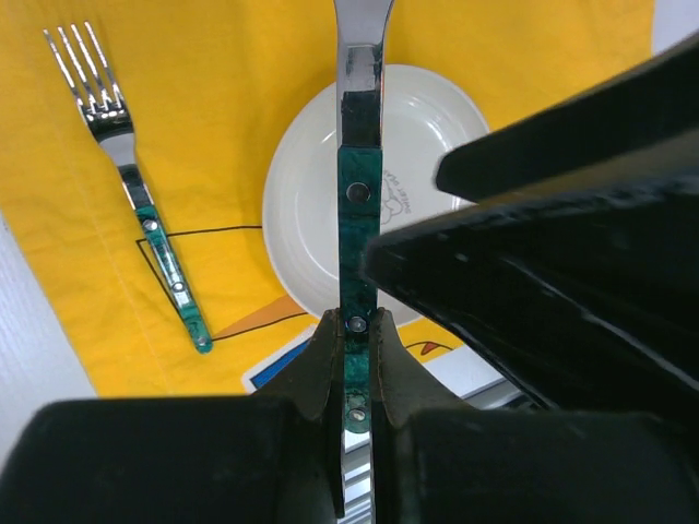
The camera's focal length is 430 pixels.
point-to-point distance pixel x=0, y=348–the spoon at x=359, y=186 (centimetres):
27.5
camera range to the spoon at x=359, y=186 (centimetres):
11.5
spatial distance pixel x=2, y=356 to pixel x=106, y=366 (centimetres):
5.7
lens-to-pixel x=632, y=203 distance (centimetres):
6.6
how much farther pixel x=537, y=60 is than pixel x=2, y=356 (centimetres):
9.6
which nearer pixel x=0, y=348 vs pixel x=135, y=464:
pixel x=135, y=464
pixel x=499, y=465 depth from viewpoint (centimetres):
3.1
